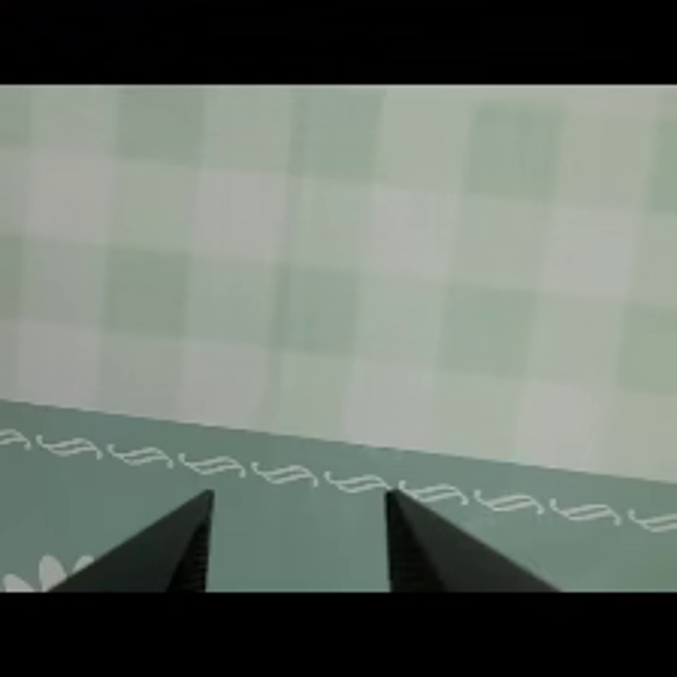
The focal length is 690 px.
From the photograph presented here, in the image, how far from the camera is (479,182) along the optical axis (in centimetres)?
31.7

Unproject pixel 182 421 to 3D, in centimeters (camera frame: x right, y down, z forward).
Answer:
(-5.5, 2.2, 34.0)

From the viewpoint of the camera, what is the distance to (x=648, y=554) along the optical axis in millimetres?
330

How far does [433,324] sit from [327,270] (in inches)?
2.20

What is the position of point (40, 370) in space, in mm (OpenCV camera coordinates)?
(-125, -3, 343)

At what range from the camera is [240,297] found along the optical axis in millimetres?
331

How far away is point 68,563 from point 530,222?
281 millimetres

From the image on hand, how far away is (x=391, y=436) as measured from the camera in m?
0.33

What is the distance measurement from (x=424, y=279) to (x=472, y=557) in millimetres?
196

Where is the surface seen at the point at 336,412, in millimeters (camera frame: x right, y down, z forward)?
(21, 18, 334)

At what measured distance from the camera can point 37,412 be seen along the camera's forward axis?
346 mm

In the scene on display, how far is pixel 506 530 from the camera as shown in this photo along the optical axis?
1.096ft

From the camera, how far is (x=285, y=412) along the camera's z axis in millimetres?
336

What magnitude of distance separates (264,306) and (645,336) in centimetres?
17.6

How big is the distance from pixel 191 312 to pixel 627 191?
207 mm

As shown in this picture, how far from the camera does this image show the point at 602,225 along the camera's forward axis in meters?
0.32

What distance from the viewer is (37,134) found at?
33.0 centimetres

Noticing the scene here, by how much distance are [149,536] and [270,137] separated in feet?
0.73
